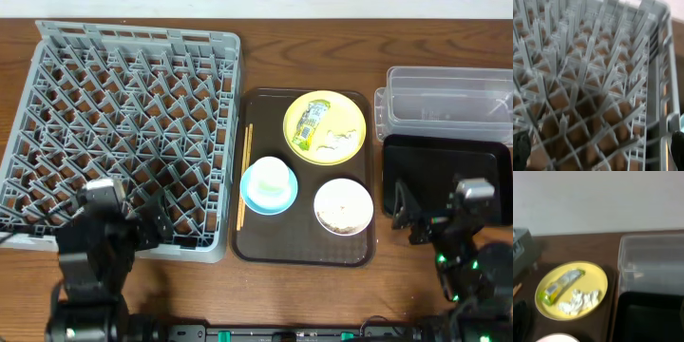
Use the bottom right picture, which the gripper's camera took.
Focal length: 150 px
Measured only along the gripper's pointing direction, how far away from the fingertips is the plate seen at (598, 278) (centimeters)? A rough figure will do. 29 cm
